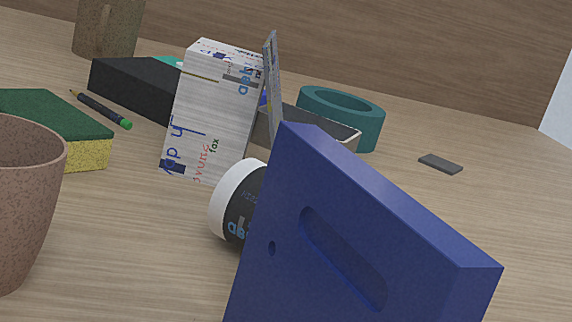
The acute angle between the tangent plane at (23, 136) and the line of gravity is 1°.
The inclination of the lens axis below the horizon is 18°.
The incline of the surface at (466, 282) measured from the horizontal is 90°.
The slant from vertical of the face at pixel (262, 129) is 0°.
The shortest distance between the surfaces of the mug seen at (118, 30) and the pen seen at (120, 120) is 5 inches.
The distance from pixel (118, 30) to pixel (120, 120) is 10 inches.
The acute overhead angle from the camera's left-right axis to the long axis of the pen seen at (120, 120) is 40°.
